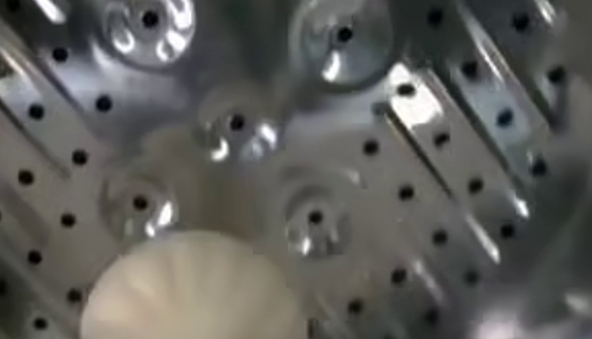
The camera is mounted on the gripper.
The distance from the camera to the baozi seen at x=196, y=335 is 21.9 centimeters.
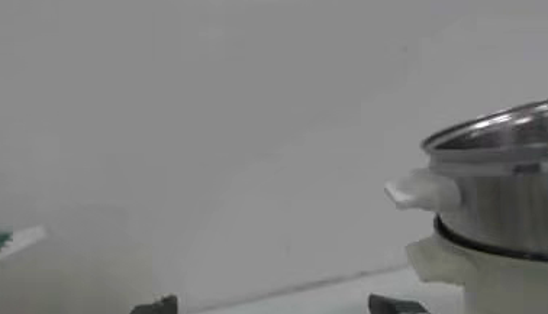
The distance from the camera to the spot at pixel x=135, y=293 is 78.1 centimeters.
